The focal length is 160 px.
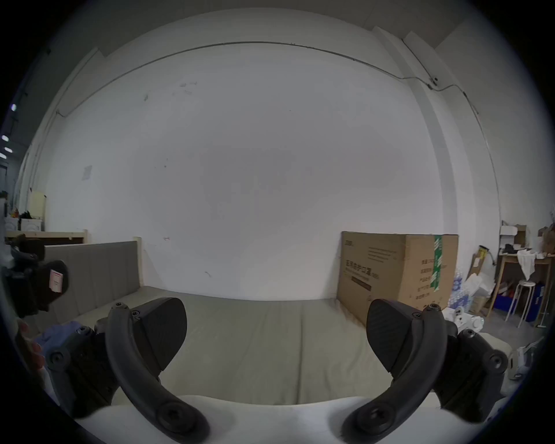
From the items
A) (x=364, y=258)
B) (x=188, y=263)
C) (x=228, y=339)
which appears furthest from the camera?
(x=188, y=263)

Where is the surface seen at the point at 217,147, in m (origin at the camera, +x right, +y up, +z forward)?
(-0.429, 0.534, 1.051)

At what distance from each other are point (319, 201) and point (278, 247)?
1.349 ft

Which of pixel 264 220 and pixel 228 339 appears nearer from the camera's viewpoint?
pixel 228 339

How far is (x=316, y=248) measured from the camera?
1.075 meters

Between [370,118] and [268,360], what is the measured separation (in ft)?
5.955

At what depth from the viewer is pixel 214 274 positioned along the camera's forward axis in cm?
101.5

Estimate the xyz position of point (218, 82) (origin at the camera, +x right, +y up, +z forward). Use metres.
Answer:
(-0.544, 1.274, 1.076)

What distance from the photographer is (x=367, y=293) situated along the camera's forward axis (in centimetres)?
72.7

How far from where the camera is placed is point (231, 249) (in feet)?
3.383

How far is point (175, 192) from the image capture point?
1016mm

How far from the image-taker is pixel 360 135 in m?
1.122

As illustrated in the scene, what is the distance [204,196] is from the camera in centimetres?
103.1

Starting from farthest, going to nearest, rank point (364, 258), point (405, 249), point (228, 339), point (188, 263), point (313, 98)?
point (313, 98), point (188, 263), point (364, 258), point (228, 339), point (405, 249)

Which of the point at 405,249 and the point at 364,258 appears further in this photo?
the point at 364,258

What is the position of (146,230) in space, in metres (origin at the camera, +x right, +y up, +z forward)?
(-0.994, -0.060, 0.984)

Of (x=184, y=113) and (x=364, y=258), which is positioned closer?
(x=364, y=258)

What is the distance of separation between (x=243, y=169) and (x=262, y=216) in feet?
1.134

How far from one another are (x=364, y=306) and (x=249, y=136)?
1.303 m

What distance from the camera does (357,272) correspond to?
0.858 metres

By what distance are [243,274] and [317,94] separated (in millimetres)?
1559

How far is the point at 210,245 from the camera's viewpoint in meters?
1.021

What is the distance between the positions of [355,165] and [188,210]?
1.257m
